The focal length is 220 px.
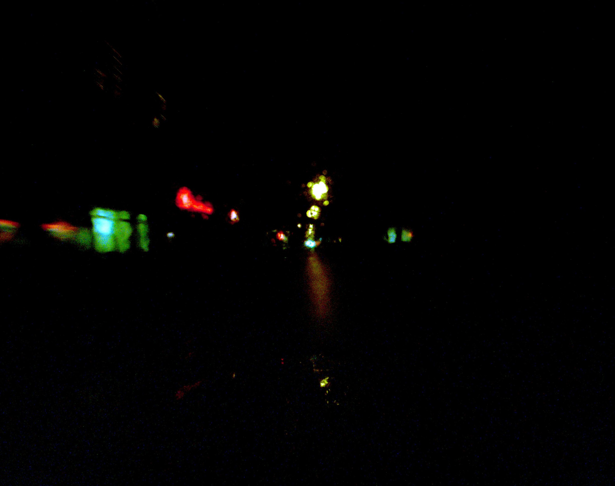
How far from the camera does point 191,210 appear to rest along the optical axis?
43.0ft

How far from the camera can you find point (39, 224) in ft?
18.8

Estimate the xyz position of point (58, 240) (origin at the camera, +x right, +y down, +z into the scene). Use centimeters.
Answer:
(-923, -19, 797)

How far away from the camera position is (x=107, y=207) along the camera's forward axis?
9.50 meters

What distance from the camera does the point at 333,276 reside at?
393 inches

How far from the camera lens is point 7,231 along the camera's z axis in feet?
22.3

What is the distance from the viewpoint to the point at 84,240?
885 cm

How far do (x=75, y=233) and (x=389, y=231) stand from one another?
2483cm

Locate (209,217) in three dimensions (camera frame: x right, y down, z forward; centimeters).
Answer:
(-708, -195, 1540)

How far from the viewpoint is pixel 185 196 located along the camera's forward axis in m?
12.3

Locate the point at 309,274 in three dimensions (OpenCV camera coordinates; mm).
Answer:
(41, 1463, 10868)

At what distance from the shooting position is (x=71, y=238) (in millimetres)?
8354

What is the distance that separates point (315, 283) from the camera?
337 inches

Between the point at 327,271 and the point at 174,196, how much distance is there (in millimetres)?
9071
